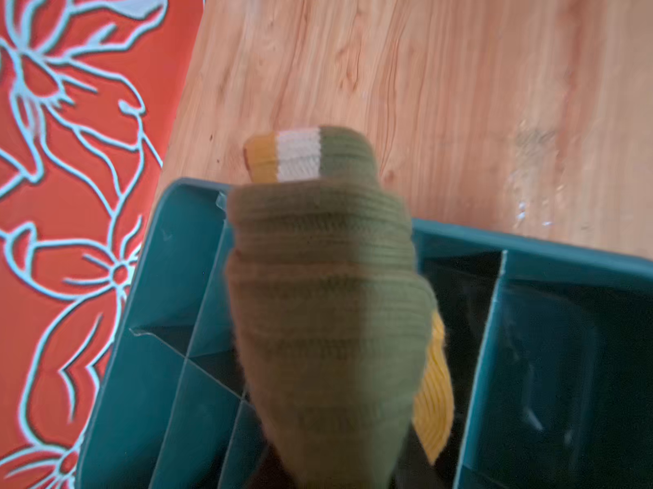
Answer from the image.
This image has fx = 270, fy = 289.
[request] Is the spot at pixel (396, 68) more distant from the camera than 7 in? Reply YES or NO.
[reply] YES
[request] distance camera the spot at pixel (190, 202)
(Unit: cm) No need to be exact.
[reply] 24
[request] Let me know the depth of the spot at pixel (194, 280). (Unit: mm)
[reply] 258
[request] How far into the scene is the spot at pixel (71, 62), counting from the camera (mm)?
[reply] 327
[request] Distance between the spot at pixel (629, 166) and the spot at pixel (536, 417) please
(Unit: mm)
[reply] 145
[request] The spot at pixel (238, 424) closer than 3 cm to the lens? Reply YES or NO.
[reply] NO
